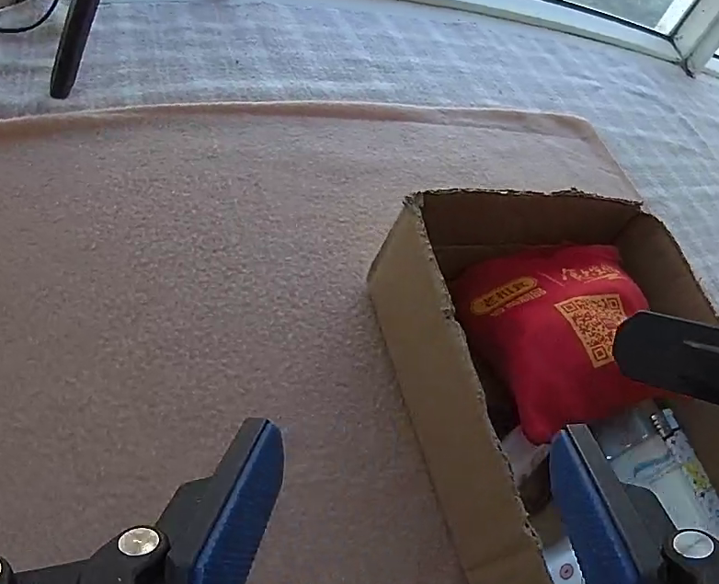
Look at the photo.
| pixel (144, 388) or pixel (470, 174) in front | pixel (144, 388) |
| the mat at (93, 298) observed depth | 0.24 meters |
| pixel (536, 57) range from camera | 0.54 meters |
